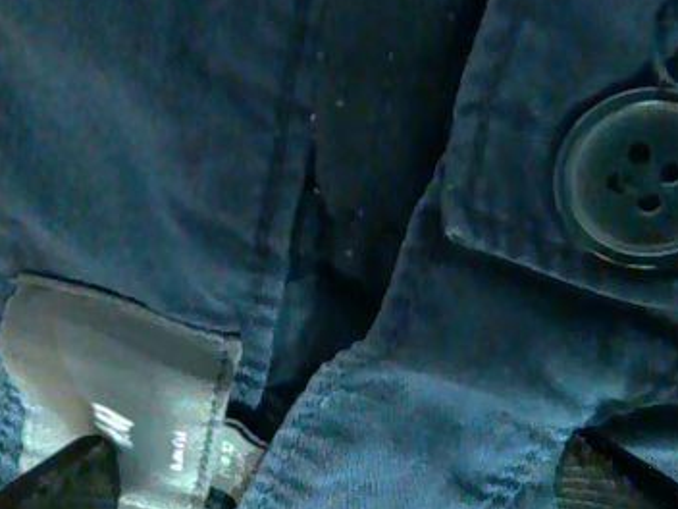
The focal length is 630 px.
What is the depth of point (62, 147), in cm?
7.4
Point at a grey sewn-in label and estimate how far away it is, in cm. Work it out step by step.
Location: (124, 376)
Opposite edges: (6, 365), (227, 444)
Span in pixels = √((227 - 6)² + (444 - 365)²) = 235 px
Actual span ≈ 3.3 cm
Distance from the camera = focal length × actual span / span in pixels = 630 × 3.3 / 235 = 8.8 cm
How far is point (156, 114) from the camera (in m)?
0.072
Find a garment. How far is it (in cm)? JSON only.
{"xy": [272, 83], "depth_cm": 7.0}
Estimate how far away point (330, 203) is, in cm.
7.6
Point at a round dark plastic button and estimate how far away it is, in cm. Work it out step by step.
Location: (653, 178)
Opposite edges: (653, 89), (653, 267)
Span in pixels = 267 - 89 = 178 px
Actual span ≈ 2.1 cm
Distance from the camera = focal length × actual span / span in pixels = 630 × 2.1 / 178 = 7.4 cm
